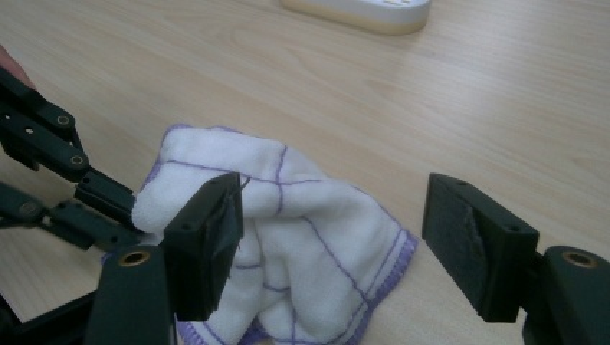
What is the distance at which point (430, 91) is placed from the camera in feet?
0.791

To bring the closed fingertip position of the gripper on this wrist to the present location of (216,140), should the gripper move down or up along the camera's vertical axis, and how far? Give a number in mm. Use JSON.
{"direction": "up", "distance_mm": 23}

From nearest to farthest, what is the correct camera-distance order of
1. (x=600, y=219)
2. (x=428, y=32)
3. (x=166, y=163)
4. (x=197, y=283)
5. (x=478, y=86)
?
1. (x=197, y=283)
2. (x=166, y=163)
3. (x=600, y=219)
4. (x=478, y=86)
5. (x=428, y=32)

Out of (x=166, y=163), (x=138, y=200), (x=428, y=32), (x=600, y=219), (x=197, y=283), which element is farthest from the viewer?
(x=428, y=32)

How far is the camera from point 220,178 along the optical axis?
0.302 feet

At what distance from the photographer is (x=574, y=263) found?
0.206 ft

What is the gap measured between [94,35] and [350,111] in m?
0.287

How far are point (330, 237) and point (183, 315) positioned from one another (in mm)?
85

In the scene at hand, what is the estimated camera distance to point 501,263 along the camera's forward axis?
0.069 m

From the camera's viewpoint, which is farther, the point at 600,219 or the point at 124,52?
the point at 124,52

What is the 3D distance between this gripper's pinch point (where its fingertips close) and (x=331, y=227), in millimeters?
38

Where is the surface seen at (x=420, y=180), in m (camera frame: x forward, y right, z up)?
(0.191, 0.072, -0.004)

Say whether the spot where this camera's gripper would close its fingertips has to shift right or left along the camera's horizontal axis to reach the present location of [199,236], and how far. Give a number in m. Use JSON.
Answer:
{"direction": "left", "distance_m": 0.031}

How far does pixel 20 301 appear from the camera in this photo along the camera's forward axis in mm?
162

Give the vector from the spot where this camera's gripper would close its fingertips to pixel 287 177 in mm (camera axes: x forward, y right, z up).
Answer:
(30, -17, 6)

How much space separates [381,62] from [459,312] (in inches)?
7.93

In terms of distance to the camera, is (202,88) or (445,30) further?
(445,30)

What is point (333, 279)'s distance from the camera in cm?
13.7

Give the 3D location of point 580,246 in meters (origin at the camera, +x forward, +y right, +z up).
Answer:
(0.159, 0.142, -0.038)

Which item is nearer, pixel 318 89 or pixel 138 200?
pixel 138 200

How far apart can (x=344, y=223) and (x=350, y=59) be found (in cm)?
17.6

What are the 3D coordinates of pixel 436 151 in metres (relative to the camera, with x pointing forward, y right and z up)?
(0.205, 0.087, 0.014)

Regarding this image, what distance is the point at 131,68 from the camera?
0.285m

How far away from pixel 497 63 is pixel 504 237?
0.246 meters

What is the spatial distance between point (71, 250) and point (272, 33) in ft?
0.805

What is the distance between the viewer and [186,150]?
0.445ft

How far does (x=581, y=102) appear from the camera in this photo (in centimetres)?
22.4
